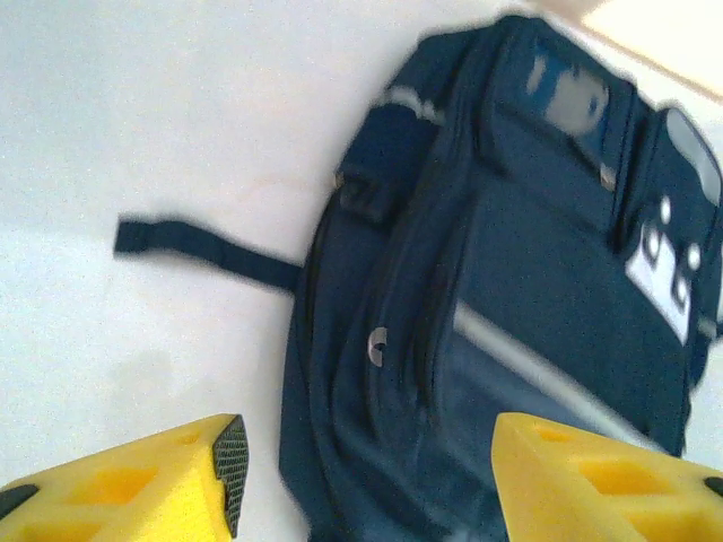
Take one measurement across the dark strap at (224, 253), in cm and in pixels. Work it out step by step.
Actual size: about 12.0 cm
Endpoints: (117, 230), (299, 270)
Size in the image = sqrt((299 - 117)^2 + (270 - 230)^2) = 186 px
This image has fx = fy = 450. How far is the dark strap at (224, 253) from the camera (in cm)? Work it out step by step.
Depth = focal length * actual size / size in the image = 450 * 12.0 / 186 = 29.0 cm
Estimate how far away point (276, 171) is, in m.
0.331
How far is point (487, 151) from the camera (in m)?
0.278
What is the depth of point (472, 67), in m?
0.301
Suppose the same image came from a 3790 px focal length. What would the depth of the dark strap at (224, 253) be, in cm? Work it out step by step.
Depth = focal length * actual size / size in the image = 3790 * 12.0 / 186 = 244.5 cm
